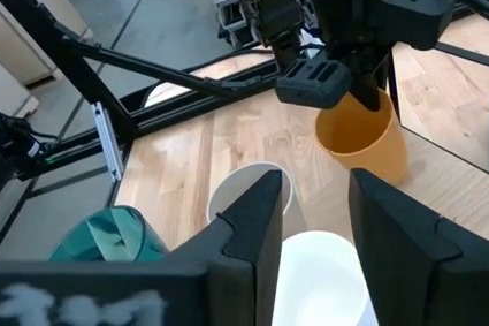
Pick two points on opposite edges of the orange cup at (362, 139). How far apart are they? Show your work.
Actual size ≈ 7.7 cm
Edge pixels: (320, 143), (402, 137)
Apparent size = √((402 - 320)² + (143 - 137)²) = 82 px
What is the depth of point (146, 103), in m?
0.838
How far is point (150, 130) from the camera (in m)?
0.753
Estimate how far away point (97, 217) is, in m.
0.296
